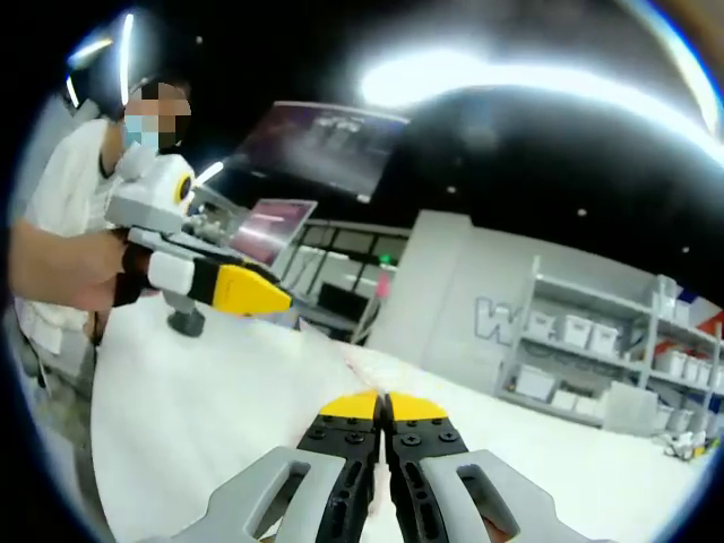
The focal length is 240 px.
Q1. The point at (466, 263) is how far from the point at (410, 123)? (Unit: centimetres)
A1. 257

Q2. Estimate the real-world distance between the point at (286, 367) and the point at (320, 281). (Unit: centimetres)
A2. 431

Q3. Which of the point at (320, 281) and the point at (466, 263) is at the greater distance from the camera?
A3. point at (320, 281)

